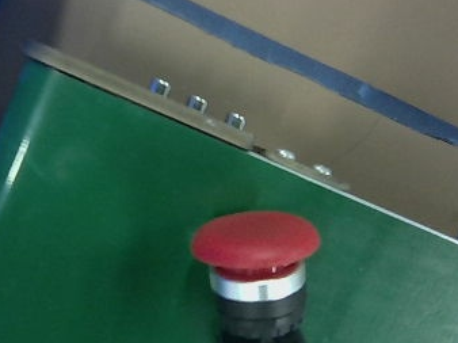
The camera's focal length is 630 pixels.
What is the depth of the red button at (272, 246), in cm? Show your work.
True size ≈ 4.3 cm
Opposite edges: (193, 246), (319, 246)
Size in the image = 319 − 193 = 126 px
Distance = focal length × true size ÷ size in the image = 630 × 4.3 ÷ 126 = 21.5 cm
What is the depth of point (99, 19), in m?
0.269
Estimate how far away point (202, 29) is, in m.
0.276
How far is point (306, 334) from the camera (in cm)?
22.1
